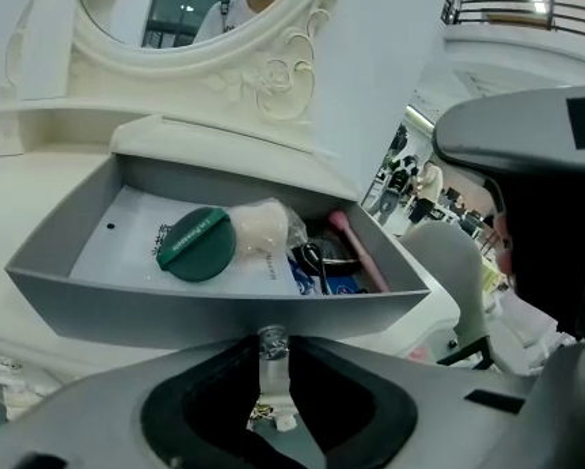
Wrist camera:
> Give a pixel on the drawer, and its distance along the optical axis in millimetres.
(219,298), 93 mm
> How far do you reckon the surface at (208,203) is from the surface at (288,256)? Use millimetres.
About 92 mm apart.
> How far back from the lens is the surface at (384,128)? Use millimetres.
I'd say 532 mm.
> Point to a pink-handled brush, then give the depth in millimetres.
(361,252), 191 mm
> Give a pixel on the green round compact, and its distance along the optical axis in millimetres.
(196,246), 130 mm
